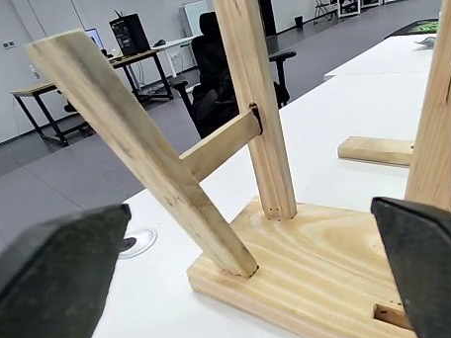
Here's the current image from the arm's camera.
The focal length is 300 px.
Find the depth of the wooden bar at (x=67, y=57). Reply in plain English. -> It's 0.152m away.
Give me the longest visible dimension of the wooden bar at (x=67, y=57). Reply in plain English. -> around 0.211m
